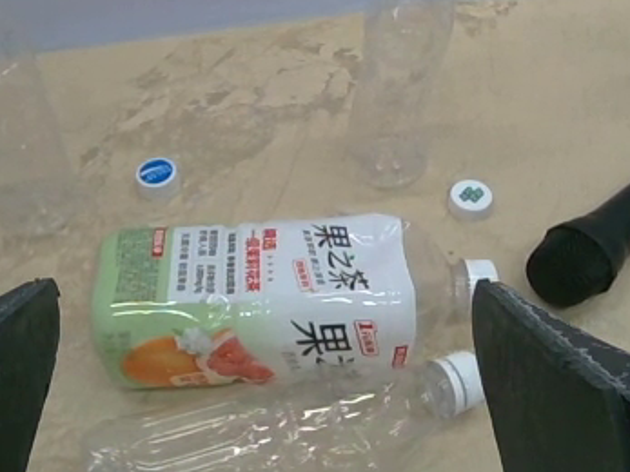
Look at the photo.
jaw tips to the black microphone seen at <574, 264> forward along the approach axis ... 6.3 inches.
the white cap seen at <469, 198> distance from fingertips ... 14.5 inches.
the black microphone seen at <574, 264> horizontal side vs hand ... Right.
